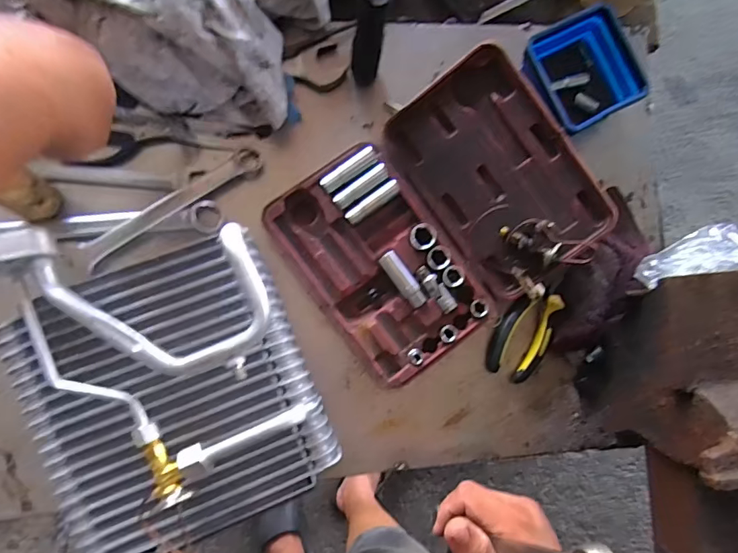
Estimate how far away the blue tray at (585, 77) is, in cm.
55.7
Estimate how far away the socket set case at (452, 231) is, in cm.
52.5
